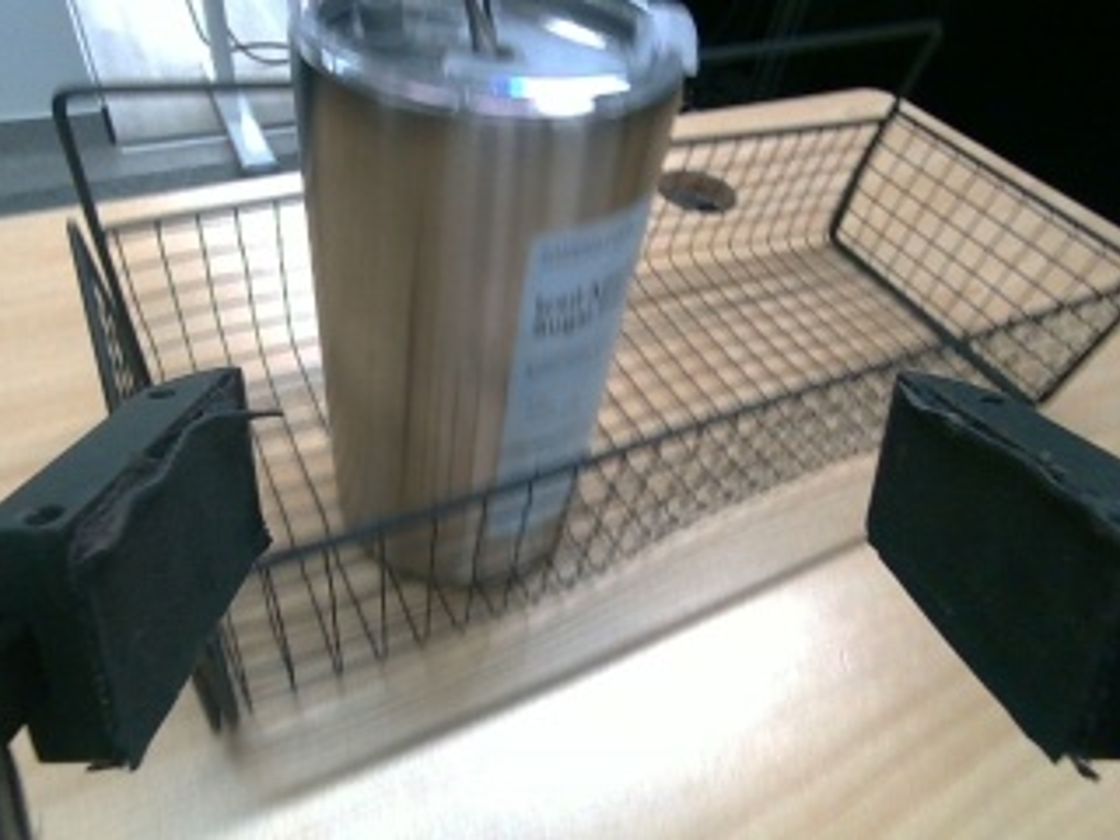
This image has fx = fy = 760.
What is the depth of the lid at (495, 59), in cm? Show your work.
Real span ≈ 8.0 cm
Edges: (302, 59), (694, 59)
Span in the image = 694 − 302 = 392 px
Distance from the camera = focal length × real span / span in the image = 760 × 8.0 / 392 = 15.5 cm
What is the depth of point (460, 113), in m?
0.139
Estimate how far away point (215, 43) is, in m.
1.637
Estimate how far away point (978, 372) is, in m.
0.364
